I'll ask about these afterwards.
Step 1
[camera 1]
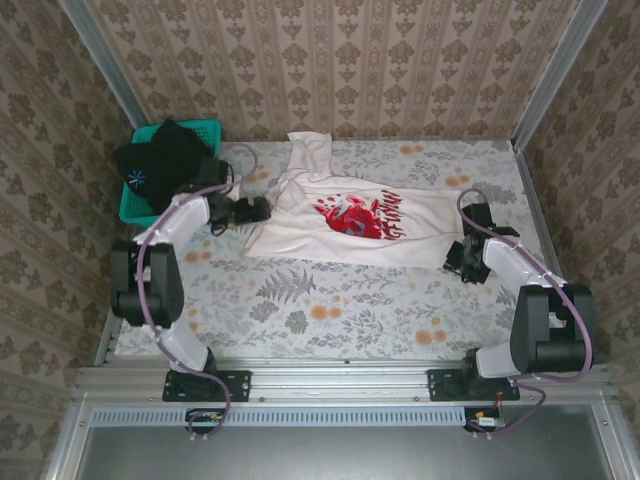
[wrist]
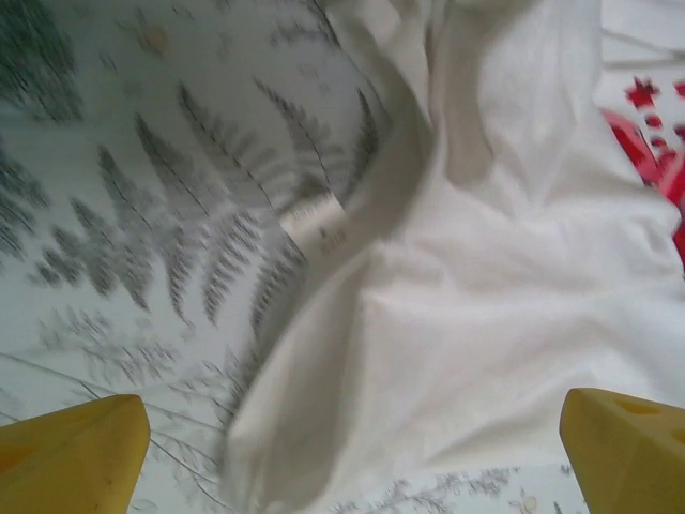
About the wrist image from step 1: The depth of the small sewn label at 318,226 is 176 millimetres.
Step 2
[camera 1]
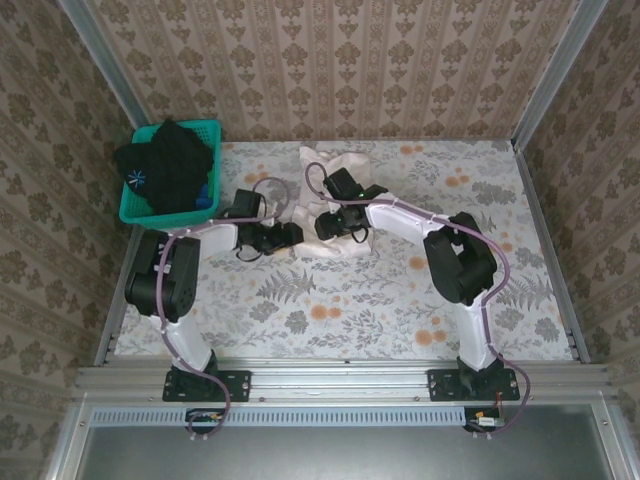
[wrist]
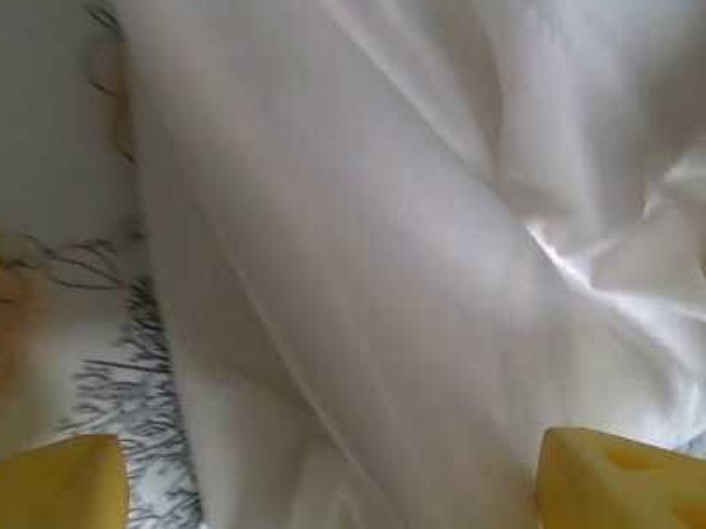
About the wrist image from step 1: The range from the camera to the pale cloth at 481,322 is 201 millimetres.
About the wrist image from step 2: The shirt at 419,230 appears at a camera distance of 122 millimetres.
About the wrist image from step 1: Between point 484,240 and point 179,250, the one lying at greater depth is point 484,240.
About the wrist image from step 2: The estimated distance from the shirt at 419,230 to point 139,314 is 50 millimetres.
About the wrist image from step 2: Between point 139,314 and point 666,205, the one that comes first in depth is point 139,314.
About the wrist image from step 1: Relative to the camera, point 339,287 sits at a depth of 180 millimetres.
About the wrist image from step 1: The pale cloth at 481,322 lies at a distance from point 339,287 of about 73 millimetres.
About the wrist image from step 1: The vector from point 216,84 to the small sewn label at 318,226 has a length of 69 millimetres.
